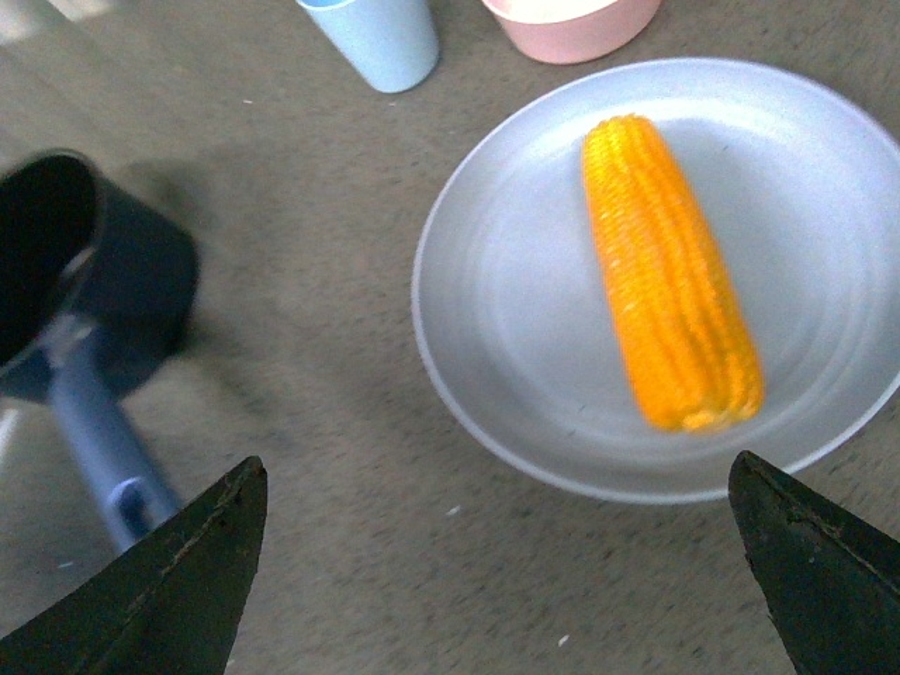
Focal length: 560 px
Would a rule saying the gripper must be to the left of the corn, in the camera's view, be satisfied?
Yes.
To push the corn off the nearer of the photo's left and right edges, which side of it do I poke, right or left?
Left.
